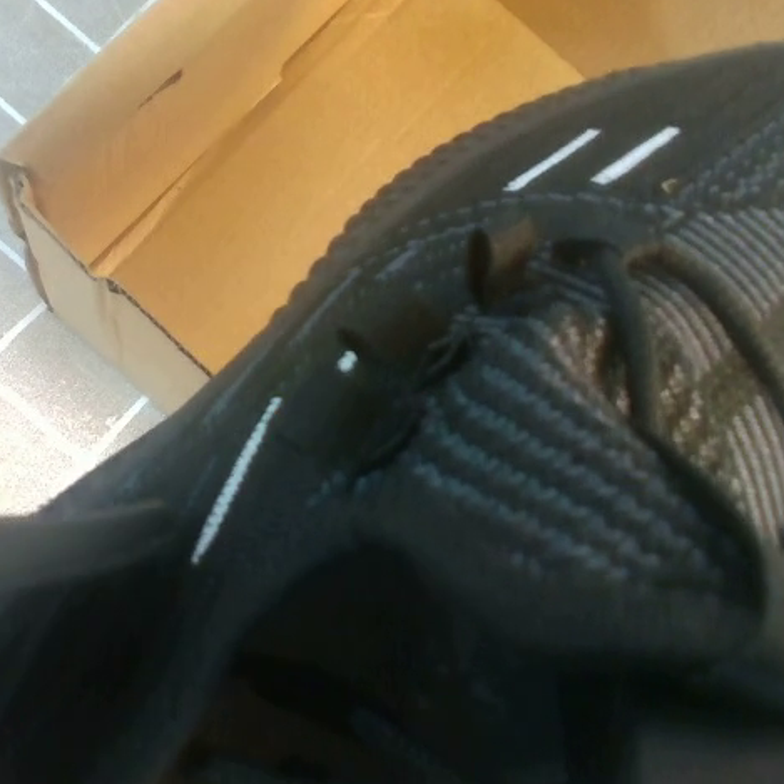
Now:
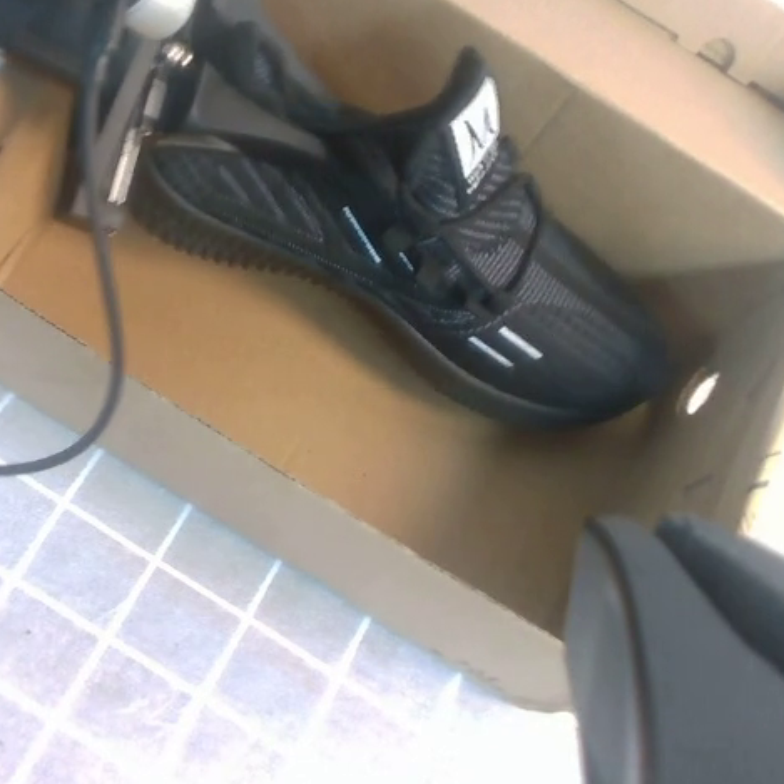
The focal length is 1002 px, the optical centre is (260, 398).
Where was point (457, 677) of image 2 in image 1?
out of view
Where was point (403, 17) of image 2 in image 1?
out of view
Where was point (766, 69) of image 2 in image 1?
out of view
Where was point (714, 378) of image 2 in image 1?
out of view
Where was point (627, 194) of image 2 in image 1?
out of view
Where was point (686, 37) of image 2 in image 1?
out of view
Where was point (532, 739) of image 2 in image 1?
out of view
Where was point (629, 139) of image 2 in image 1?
out of view
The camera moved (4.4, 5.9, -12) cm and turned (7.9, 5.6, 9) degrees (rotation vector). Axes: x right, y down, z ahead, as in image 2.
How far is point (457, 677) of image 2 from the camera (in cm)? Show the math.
Match in image 1: out of view, so can't triangulate
Estimated depth ≈ 45.5 cm
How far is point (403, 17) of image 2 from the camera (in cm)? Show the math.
Match in image 1: out of view, so can't triangulate
Estimated depth ≈ 43.0 cm
